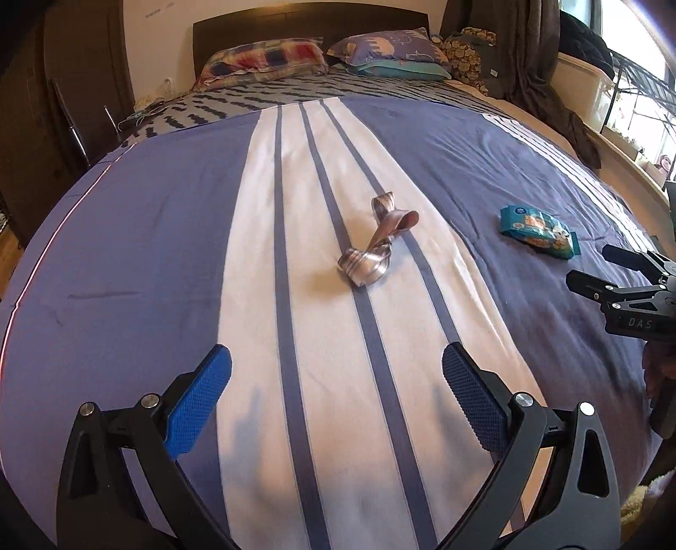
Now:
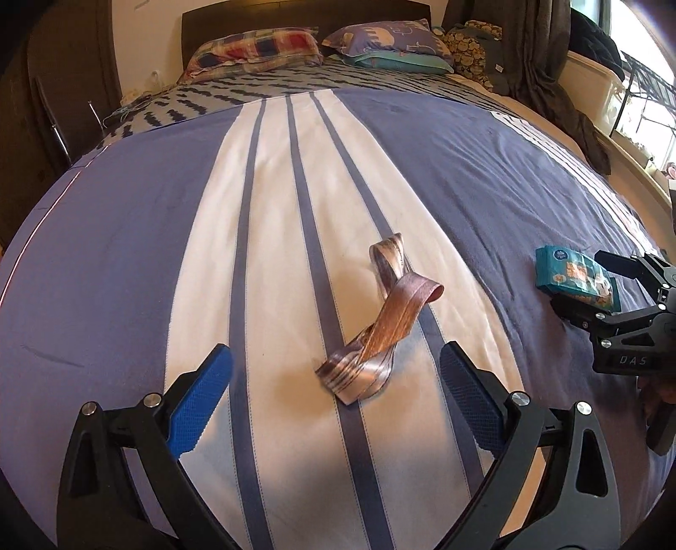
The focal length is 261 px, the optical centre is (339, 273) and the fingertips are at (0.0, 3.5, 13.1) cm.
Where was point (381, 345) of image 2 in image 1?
[378, 245]
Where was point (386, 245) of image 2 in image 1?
[382, 197]
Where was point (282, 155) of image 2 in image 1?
[303, 149]
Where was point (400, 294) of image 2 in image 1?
[388, 217]
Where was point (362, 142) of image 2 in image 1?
[366, 140]
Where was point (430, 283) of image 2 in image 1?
[408, 211]
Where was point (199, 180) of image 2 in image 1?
[236, 166]
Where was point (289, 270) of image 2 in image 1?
[315, 218]
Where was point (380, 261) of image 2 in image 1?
[378, 208]
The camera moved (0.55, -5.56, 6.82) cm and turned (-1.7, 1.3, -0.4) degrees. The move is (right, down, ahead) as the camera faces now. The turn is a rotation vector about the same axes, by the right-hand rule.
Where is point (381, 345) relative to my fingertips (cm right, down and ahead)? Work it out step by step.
Match in image 1: (378, 245)
Lens distortion: small
With the camera's turn undone = (378, 245) rotated by (1.7, -1.3, 0.4) degrees = (372, 237)
Disparity in y = 237 − 345 = -108 px
Pixels from centre = 237 − 273 = -36 px
Depth = (focal length × move down − pixels from centre × move ahead) ÷ disparity = (261 × (-5.56) − (-36) × 6.82) ÷ (-108) = (-1451.16 − (-245.52)) ÷ (-108) = -1205.64 ÷ (-108) = 11.2 cm
Right of the camera ≈ 1.9 cm
Down from the camera ≈ 3.2 cm
Offset = (right, down, depth) − fingertips = (1.9, 3.2, 11.2) − (0.0, 3.5, 13.1) = (1.9, -0.3, -1.9) cm
Would closing now pinch that exact spot? yes
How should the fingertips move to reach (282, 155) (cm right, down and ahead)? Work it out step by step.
Match in image 1: (303, 149)
Lens distortion: too large to triangulate
Depth by eye ≈ 27.2 cm
Right of the camera ≈ -6.4 cm
Down from the camera ≈ -13.4 cm
Offset = (right, down, depth) − fingertips = (-6.4, -13.4, 27.2) − (0.0, 3.5, 13.1) = (-6.4, -16.9, 14.1) cm
Would closing now pinch that exact spot? no
